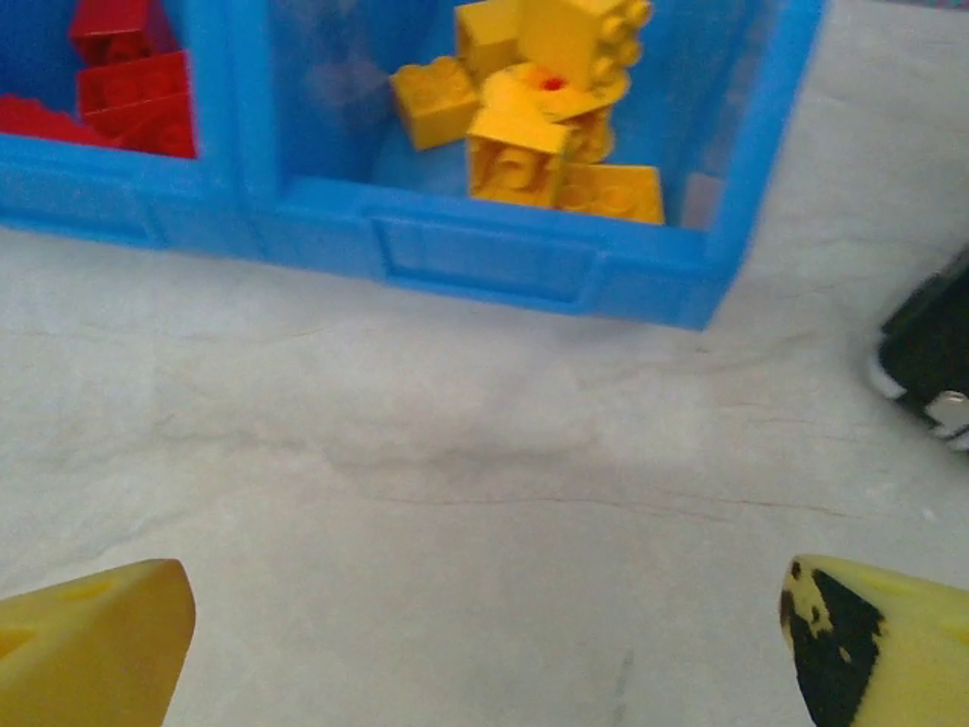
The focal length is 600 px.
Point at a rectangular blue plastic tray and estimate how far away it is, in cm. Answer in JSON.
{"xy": [308, 177], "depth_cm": 18.7}
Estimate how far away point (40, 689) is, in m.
0.064
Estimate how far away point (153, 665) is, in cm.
8.4
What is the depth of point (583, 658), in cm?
17.1
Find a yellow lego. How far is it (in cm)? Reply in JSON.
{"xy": [435, 94], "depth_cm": 26.1}
